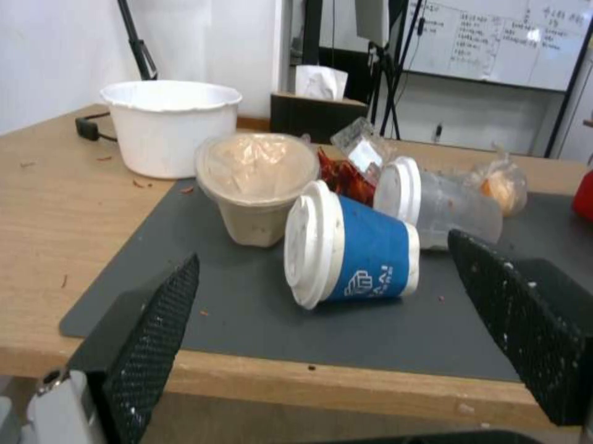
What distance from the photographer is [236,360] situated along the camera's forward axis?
0.238m

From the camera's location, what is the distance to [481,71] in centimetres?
244.7

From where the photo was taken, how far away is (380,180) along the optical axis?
388 millimetres

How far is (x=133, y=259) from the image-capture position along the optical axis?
1.062 feet

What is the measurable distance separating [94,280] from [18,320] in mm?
58

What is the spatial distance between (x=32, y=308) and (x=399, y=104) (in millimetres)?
2912

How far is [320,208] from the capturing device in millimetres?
251

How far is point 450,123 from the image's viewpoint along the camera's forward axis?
2.838 meters

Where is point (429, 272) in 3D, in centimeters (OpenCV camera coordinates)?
(15.9, 3.8, 35.7)

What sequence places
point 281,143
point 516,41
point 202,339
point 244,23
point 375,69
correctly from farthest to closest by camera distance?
1. point 516,41
2. point 375,69
3. point 244,23
4. point 281,143
5. point 202,339

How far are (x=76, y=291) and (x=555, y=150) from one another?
12.018ft

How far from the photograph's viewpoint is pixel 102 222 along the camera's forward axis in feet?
1.236

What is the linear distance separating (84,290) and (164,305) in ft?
0.821

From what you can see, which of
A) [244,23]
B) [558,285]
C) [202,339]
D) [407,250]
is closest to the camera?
[558,285]

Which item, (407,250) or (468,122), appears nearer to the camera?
(407,250)

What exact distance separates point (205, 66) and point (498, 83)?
265.5 cm

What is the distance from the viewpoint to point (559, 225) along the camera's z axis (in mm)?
498

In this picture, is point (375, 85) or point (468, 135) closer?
point (375, 85)

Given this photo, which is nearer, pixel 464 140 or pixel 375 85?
pixel 375 85

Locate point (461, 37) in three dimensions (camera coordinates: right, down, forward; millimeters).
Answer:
(1299, -1123, 2343)

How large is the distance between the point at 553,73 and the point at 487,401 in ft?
10.633

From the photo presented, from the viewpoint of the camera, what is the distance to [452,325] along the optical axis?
0.291 meters

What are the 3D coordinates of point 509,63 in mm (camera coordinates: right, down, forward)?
(1748, -1015, 2444)
